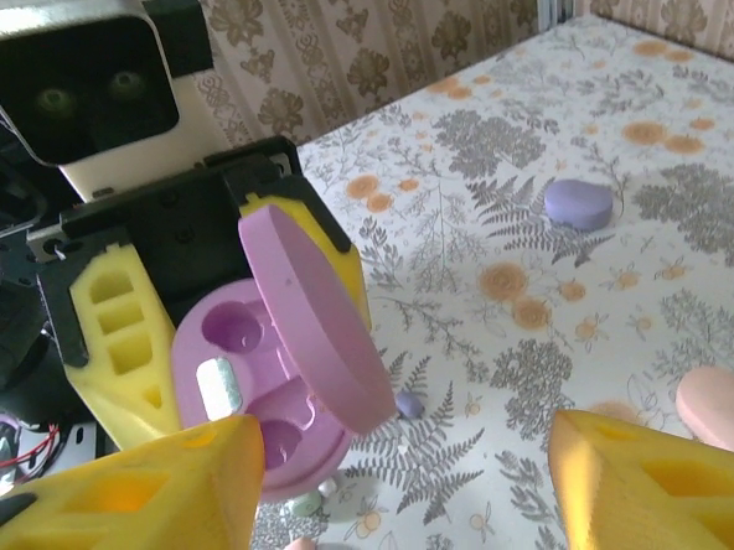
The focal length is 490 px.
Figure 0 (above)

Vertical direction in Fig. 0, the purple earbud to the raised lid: up.
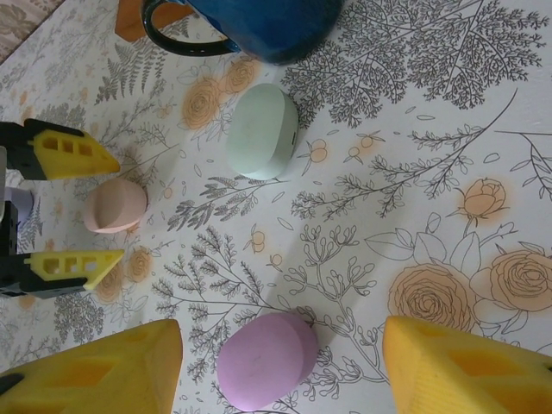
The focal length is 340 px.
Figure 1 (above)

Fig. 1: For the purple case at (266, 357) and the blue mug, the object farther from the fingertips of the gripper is the blue mug.
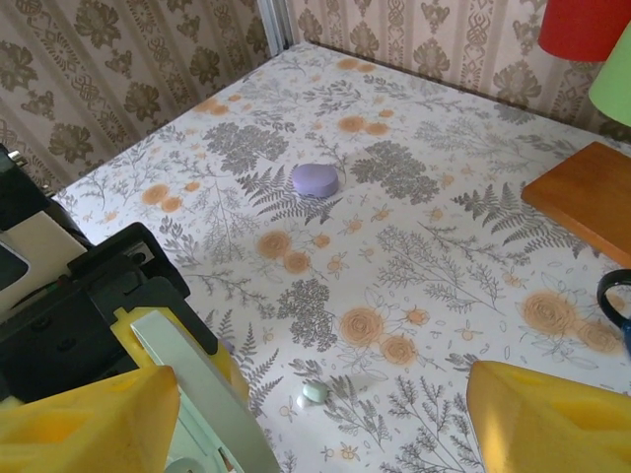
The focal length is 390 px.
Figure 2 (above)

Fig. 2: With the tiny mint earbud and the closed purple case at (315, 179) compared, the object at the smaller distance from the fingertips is the tiny mint earbud.
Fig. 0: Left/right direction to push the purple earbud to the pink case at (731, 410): right.
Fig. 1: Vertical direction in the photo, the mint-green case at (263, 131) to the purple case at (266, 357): down.
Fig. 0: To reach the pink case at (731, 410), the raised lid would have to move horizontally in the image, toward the right.
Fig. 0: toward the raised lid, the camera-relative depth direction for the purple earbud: closer
